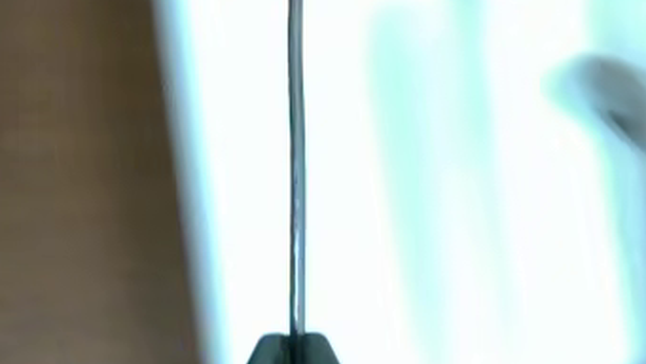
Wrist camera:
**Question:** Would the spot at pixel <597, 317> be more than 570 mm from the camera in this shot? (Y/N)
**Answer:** N.

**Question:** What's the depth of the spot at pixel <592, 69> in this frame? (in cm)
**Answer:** 23.4

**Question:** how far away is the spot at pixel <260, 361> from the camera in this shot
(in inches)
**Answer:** 3.3

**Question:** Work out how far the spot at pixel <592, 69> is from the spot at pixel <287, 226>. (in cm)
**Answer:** 13.0

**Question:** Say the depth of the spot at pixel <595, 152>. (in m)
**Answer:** 0.235

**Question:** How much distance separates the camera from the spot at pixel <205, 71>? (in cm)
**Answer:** 22.7

